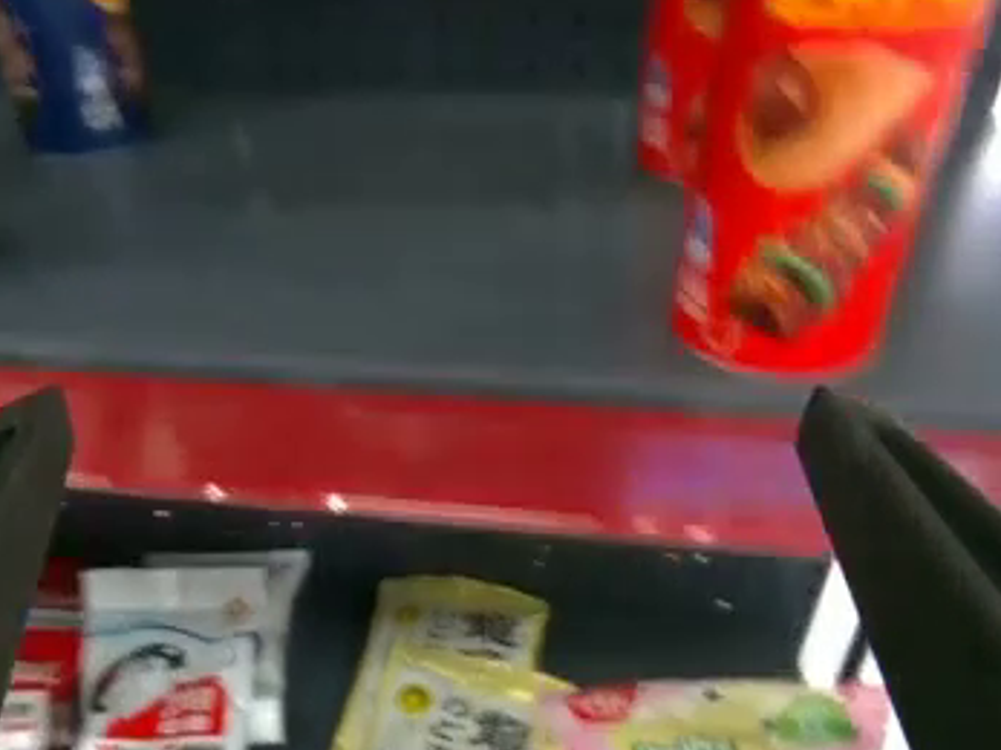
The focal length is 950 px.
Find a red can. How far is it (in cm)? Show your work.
Position in the image: (858, 18)
Edge pixels: (711, 119), (935, 163)
Size in pixels = √((935 - 711)² + (163 - 119)²) = 228 px
Physical size ≈ 6.0 cm
Depth = focal length × physical size / size in pixels = 950 × 6.0 / 228 = 25.0 cm
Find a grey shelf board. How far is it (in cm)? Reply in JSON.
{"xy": [396, 240], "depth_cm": 38.8}
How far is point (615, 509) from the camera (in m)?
0.29
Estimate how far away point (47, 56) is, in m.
0.47
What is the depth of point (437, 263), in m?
0.37
